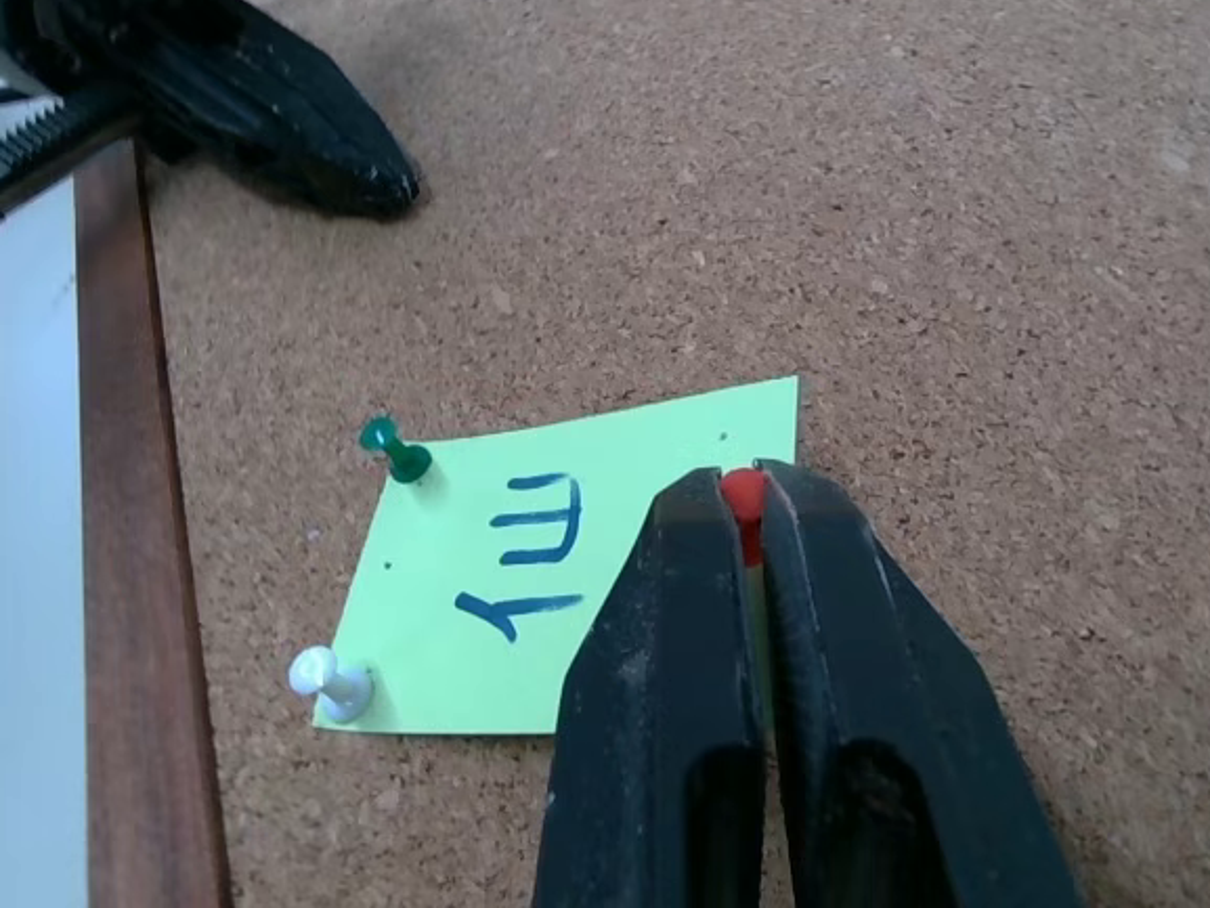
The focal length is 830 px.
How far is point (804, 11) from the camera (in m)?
0.209
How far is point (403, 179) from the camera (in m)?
0.184
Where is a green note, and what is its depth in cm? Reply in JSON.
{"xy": [491, 560], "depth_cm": 13.3}
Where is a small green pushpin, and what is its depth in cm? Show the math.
Position in the image: (412, 458)
Edge pixels: (368, 422), (421, 475)
Size in pixels = √((421 - 368)² + (475 - 422)²) = 75 px
Actual size ≈ 1.3 cm
Distance from the camera = focal length × actual size / size in pixels = 830 × 1.3 / 75 = 14.4 cm
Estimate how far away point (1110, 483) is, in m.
0.122
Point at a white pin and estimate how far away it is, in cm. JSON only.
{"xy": [342, 693], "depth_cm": 12.0}
